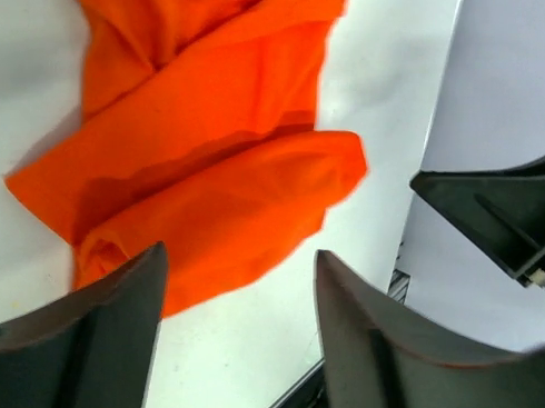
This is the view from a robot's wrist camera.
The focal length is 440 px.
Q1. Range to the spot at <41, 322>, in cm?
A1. 8.0 centimeters

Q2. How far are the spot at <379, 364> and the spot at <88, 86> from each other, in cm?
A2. 19.7 centimeters

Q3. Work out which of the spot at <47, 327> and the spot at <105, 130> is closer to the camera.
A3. the spot at <47, 327>

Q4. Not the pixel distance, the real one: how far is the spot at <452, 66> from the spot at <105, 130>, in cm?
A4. 59.1 centimeters

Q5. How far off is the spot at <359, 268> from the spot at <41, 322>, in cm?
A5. 56.8 centimeters

